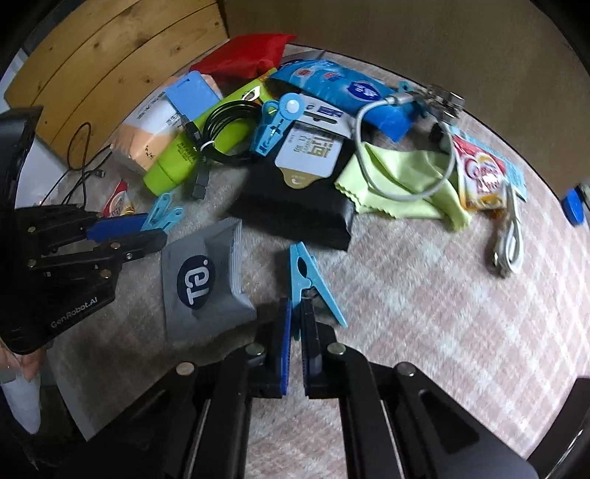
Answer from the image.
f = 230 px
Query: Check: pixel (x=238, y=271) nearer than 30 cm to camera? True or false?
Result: True.
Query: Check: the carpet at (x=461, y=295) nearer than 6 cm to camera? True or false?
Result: False.
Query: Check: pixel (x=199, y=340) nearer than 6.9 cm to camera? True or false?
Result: False.
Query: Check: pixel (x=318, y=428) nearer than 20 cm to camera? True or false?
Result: True.
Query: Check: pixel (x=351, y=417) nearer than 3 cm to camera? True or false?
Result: False.
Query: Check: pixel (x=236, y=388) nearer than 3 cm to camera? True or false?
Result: False.
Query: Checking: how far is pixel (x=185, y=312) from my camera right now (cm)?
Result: About 13.7 cm.
